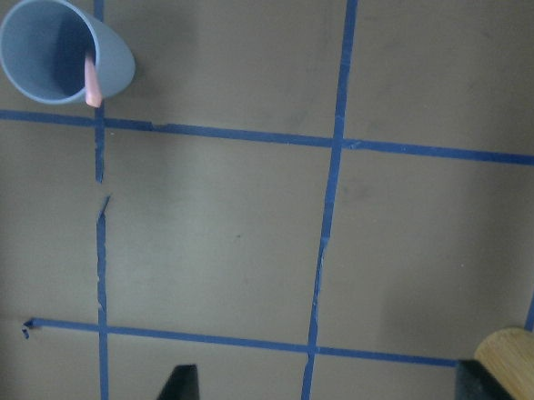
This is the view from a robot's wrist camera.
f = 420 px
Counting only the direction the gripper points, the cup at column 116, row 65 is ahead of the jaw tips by 22 cm.
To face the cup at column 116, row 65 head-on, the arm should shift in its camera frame up.
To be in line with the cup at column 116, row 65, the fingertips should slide 16 cm to the left.
